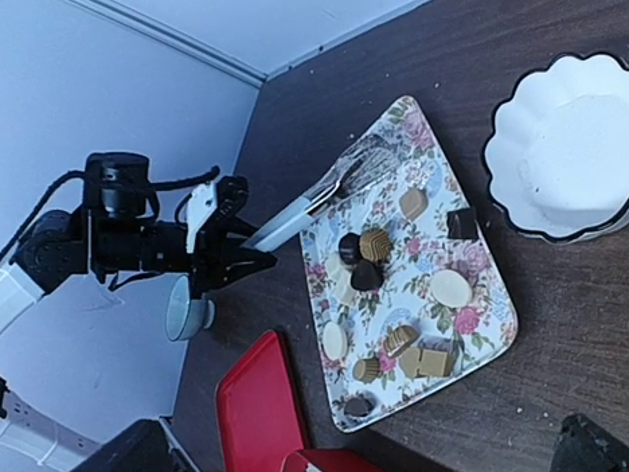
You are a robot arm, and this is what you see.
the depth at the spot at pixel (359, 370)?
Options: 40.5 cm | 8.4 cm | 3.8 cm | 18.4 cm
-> 40.5 cm
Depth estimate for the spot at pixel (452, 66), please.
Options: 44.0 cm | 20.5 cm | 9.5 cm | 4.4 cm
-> 44.0 cm
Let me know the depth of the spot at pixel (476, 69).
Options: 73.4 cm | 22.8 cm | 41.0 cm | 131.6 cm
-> 41.0 cm
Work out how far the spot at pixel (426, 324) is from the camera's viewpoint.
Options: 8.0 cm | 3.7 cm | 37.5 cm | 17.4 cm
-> 37.5 cm
